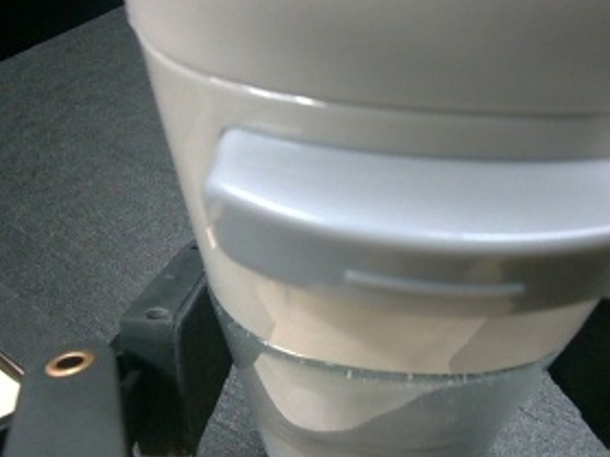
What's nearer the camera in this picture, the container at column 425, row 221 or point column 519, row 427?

the container at column 425, row 221

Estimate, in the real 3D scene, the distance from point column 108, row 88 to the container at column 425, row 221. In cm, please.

32.1 centimeters

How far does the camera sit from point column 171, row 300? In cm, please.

7.9 centimeters

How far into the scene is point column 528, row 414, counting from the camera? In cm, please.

16.5 centimeters

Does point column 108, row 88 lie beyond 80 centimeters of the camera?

no

